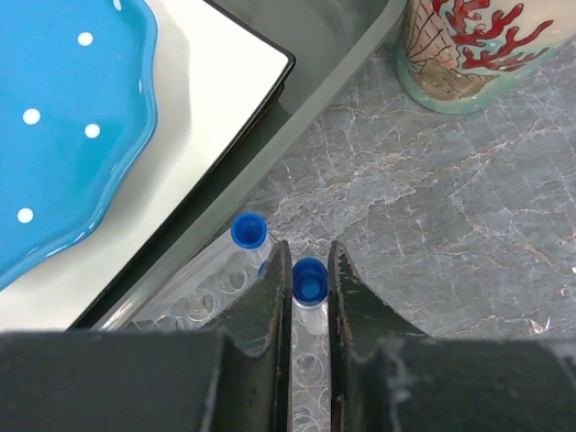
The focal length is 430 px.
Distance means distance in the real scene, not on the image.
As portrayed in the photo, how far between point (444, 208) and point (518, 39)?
0.106 meters

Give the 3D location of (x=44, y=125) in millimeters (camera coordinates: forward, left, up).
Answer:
(209, 114, 43)

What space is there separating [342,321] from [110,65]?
18.4 cm

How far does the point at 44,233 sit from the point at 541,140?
280mm

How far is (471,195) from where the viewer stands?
252 millimetres

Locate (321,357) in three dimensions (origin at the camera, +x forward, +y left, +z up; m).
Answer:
(0.233, -0.018, -0.076)

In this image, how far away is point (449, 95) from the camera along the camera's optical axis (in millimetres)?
236

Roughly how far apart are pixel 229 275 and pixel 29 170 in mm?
106

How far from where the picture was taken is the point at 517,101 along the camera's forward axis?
0.263m

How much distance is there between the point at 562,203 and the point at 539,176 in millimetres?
21

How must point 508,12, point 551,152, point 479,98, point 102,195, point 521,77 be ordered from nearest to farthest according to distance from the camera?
1. point 508,12
2. point 102,195
3. point 521,77
4. point 479,98
5. point 551,152

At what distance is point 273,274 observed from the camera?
0.377 feet

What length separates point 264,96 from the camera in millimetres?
219

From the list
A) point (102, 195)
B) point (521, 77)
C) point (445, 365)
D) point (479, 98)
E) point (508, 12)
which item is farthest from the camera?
point (479, 98)

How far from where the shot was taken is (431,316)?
0.782 feet

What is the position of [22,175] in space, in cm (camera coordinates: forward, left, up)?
(20.6, 12.2, 1.9)

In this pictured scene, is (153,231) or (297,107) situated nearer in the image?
(153,231)

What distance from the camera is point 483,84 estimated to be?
8.47 inches

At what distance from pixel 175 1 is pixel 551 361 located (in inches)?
10.13

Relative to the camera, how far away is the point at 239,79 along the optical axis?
0.735 feet

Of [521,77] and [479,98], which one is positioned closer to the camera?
[521,77]

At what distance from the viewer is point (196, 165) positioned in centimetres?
22.1

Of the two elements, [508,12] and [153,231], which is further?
[153,231]
